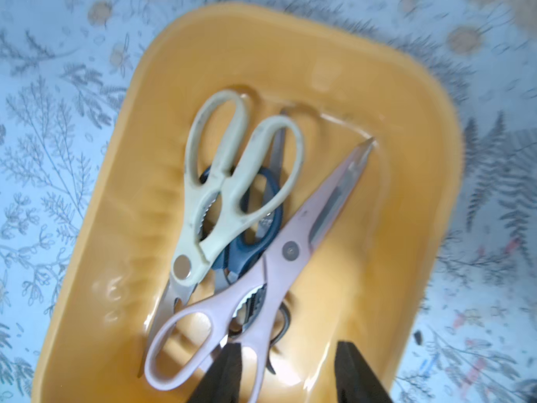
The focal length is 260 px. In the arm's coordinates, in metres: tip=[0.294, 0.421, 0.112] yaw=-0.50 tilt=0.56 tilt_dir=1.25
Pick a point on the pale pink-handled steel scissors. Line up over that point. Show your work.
Pale pink-handled steel scissors: pixel (282, 265)
Spot straight below the gripper: (303, 298)
Gap right in the image ≈ -0.012 m
Gap up in the image ≈ 0.023 m
Image right, in the arm's axes = (cos(yaw), sin(yaw)) = (cos(-0.50), sin(-0.50)) = (0.878, -0.479)
Image up, in the arm's axes = (-sin(yaw), cos(yaw)) = (0.479, 0.878)
Move = gap right × image right + gap up × image up = -0.012 × (0.878, -0.479) + 0.023 × (0.479, 0.878) = (0.000, 0.026) m
New position = tip + move = (0.294, 0.421) + (0.000, 0.026) = (0.294, 0.447) m
Length of the move = √(0.000² + 0.026²) = 0.026 m
Lined up to begin with (within 0.02 m)? 0.026 ≥ 0.02, so no
